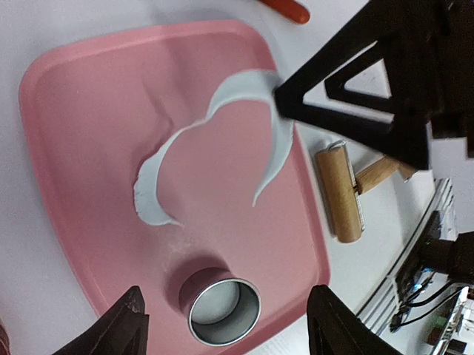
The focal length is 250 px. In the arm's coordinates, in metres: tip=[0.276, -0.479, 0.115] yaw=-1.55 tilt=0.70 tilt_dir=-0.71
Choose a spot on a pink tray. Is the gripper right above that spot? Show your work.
Pink tray: at (96, 133)
Going straight down, the gripper lands at: (165, 246)
Error right in the image ≈ -0.053 m
Error up in the image ≈ 0.085 m
Image right, in the arm's axes = (cos(yaw), sin(yaw)) = (cos(-1.55), sin(-1.55)) = (0.021, -1.000)
Image up, in the arm's axes = (-sin(yaw), cos(yaw)) = (1.000, 0.021)
Move = error right × image right + error up × image up = -0.053 × (0.021, -1.000) + 0.085 × (1.000, 0.021) = (0.084, 0.055) m
Target = tip + move = (0.276, -0.479) + (0.084, 0.055) = (0.360, -0.424) m
Distance to move = √(0.084² + 0.055²) = 0.100 m
Lined up (within 0.02 m)? 0.100 ≥ 0.02, so no
